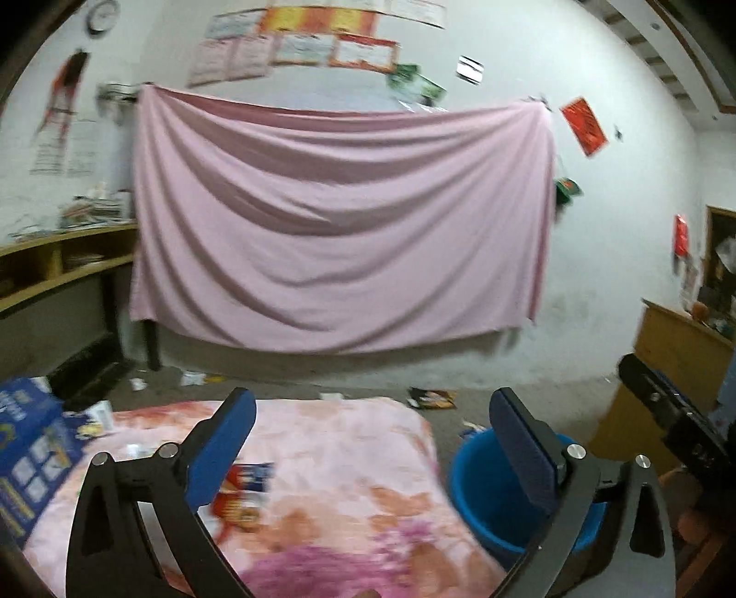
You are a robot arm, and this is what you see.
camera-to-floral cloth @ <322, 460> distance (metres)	0.28
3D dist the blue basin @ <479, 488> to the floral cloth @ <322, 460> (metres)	0.32
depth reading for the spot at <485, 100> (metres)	0.91
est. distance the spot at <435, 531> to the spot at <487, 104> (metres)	1.40
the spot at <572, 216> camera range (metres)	1.11
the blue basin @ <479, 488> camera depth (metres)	0.41
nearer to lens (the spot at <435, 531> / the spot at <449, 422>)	spot at <435, 531>
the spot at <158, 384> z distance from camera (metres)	0.97
